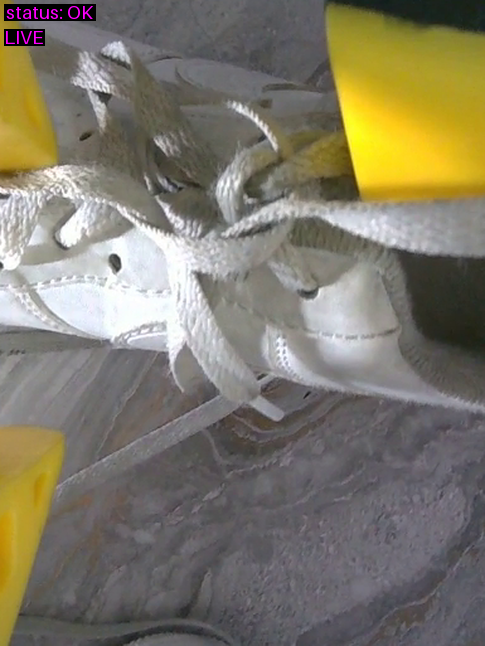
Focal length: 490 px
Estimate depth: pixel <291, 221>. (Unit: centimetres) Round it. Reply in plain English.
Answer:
The depth of pixel <291, 221> is 8 centimetres.
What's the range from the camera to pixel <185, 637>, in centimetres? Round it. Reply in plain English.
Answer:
The distance from the camera to pixel <185, 637> comes out to 20 centimetres.
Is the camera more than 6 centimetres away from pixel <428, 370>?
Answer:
Yep.
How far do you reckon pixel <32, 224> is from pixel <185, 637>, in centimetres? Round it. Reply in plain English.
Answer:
Taking depth into account, pixel <32, 224> and pixel <185, 637> are 18 centimetres apart.
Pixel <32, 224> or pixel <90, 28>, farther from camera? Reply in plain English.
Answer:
Given pixel <32, 224> and pixel <90, 28>, the farther one from the lens is pixel <90, 28>.
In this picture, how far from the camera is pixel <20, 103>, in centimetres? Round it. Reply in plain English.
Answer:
The estimated depth of pixel <20, 103> from the camera is 7 centimetres.
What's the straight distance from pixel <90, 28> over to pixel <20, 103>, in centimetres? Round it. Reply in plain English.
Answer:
The Euclidean distance from pixel <90, 28> to pixel <20, 103> measures 12 centimetres.
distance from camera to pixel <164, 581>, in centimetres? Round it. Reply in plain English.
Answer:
The z-distance from the camera to pixel <164, 581> is 21 centimetres.
